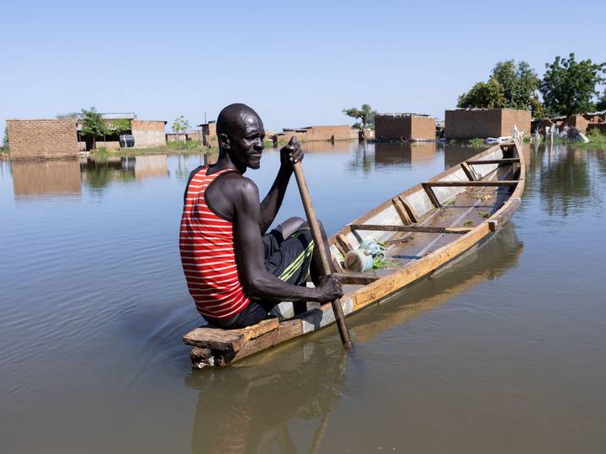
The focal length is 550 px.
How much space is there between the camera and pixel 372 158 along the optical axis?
22861 millimetres

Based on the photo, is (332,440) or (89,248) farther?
(89,248)

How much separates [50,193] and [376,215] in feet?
31.3

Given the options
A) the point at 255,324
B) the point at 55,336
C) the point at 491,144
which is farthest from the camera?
the point at 491,144

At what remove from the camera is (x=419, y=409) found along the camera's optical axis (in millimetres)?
2898

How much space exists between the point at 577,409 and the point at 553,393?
166 millimetres

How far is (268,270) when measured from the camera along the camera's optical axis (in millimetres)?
3168

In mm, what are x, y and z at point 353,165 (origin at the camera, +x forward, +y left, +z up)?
(19228, -1785, 2175)

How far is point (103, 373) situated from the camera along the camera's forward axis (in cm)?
342

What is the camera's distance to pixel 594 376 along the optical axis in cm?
320

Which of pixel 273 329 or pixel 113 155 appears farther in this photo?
pixel 113 155

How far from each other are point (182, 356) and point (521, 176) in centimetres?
638

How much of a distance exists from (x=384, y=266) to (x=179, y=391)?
2.70 metres

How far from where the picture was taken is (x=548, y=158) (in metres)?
18.7

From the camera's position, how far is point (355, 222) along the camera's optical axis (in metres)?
5.84

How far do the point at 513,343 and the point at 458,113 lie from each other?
32393 millimetres

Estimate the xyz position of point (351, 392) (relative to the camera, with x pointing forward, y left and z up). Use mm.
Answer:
(3112, -274, -942)

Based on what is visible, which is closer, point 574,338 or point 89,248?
point 574,338

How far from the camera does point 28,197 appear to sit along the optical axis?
1230cm

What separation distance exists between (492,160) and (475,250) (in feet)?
14.3

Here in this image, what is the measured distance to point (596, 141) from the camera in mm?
24884

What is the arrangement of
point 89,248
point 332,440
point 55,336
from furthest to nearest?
point 89,248 → point 55,336 → point 332,440

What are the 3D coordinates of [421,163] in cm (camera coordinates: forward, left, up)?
(1885, -406, 218)
